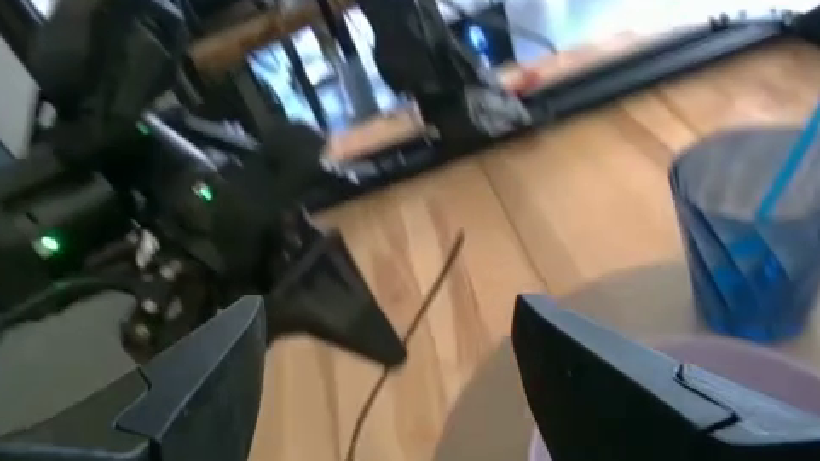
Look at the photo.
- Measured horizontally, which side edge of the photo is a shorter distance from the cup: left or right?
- Right.
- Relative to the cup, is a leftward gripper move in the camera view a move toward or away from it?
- Away from.
